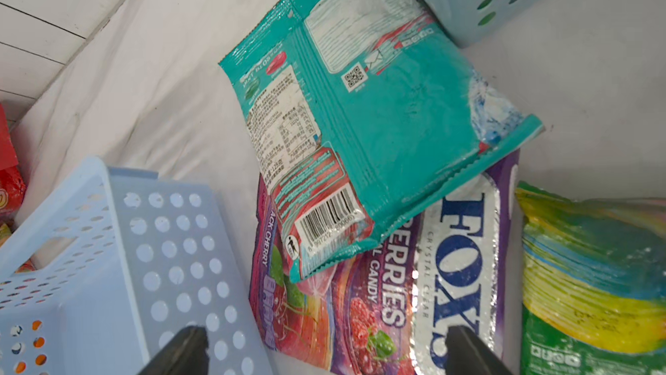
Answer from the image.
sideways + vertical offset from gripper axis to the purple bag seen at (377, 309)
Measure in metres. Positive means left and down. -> (-0.025, 0.052)
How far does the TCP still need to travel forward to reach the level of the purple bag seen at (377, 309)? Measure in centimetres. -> 5.5
